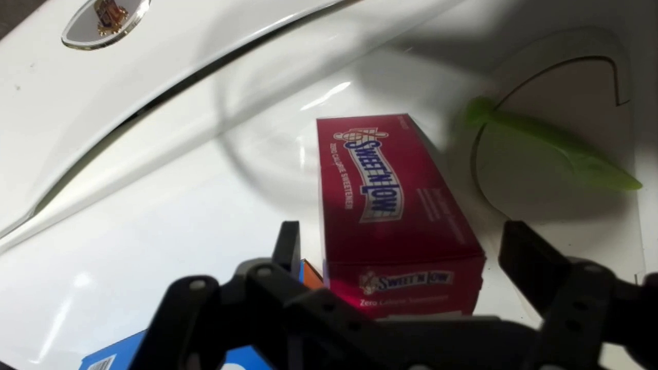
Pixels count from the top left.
### The point at x=80, y=289 closer than 0.64 meters to the lens? Reply YES or NO.
YES

### The point at x=528, y=84 closer than 0.54 meters to the lens? Reply YES or NO.
YES

### The point at x=115, y=123 closer than 0.7 meters to the lens? Reply YES or NO.
YES

### The point at x=76, y=339 closer than 0.2 meters to the lens? Reply YES or NO.
NO

### The point at x=11, y=351 closer than 1 meter to the lens? Reply YES or NO.
YES

### The point at x=142, y=272 closer than 0.7 meters to the lens? Reply YES or NO.
YES

